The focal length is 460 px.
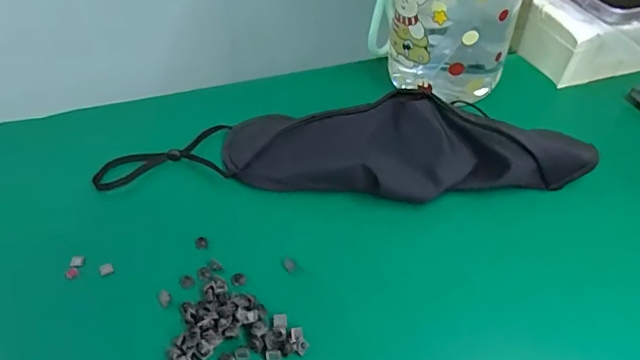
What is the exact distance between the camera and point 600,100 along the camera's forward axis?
34.3cm

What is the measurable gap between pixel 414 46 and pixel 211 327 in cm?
21.0

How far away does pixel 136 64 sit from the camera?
0.464 meters

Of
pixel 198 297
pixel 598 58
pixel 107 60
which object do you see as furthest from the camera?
pixel 107 60

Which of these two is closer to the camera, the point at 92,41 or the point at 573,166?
the point at 573,166

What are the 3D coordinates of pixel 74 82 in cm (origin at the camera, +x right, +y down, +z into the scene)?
(-22.6, -8.9, 42.7)

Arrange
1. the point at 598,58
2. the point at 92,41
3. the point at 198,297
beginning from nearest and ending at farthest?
the point at 198,297
the point at 598,58
the point at 92,41

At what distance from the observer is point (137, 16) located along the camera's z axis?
0.386m

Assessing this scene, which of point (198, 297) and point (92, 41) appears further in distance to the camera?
point (92, 41)

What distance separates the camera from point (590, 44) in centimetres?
32.3

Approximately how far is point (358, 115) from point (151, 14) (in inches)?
9.12

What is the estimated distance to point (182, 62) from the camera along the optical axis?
506mm

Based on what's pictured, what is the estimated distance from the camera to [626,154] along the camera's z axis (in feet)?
1.072

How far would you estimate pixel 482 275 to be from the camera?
32.6 centimetres

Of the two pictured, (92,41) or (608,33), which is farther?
(92,41)

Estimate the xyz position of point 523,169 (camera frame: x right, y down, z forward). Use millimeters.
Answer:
(114, -6, 260)

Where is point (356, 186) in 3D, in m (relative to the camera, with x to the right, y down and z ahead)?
(0.021, 0.004, 0.267)

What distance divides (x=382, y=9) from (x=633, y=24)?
0.176 m

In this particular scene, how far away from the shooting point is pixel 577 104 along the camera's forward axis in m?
0.345

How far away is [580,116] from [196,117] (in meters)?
0.276

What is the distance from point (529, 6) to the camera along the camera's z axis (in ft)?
1.145

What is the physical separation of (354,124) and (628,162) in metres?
0.203

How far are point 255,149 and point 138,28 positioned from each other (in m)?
0.214
